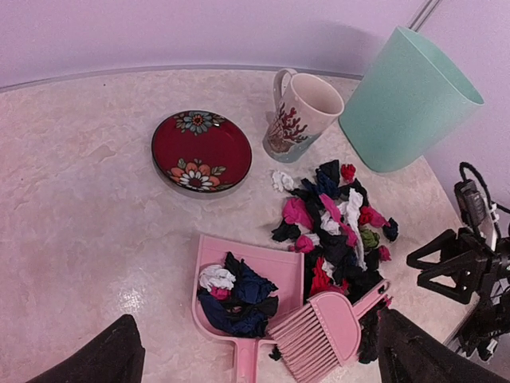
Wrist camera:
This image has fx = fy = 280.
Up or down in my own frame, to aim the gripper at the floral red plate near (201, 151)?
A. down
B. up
A
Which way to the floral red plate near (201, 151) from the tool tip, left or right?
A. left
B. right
A
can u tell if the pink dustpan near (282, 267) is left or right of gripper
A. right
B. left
A
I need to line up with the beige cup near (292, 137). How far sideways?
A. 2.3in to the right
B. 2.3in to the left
A
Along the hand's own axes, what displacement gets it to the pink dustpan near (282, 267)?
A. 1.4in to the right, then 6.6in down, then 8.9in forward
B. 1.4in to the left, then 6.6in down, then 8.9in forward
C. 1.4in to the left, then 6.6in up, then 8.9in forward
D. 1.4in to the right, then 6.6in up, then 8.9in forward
A
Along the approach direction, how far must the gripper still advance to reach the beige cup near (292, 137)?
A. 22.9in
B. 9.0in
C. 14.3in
C
